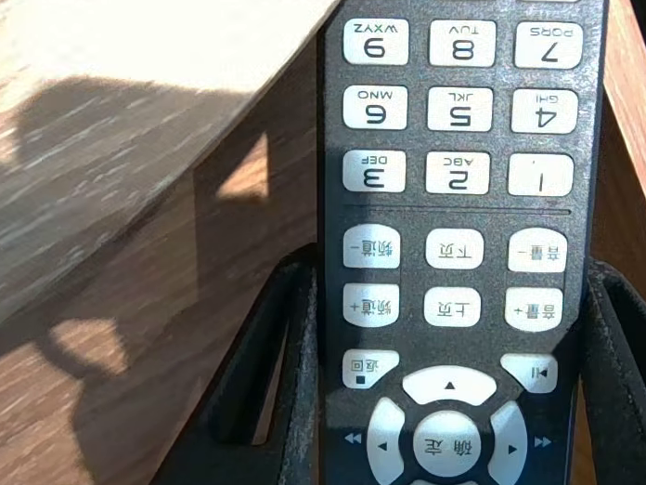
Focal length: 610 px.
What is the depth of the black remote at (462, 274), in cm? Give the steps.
Real size ≈ 4.0 cm
Endpoints: (322, 265), (583, 283)
Size in the image = √((583 - 322)² + (283 - 265)²) = 262 px
Depth = focal length × real size / size in the image = 610 × 4.0 / 262 = 9.3 cm
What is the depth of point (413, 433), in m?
0.098
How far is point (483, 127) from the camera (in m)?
0.090
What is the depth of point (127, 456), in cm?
17.9
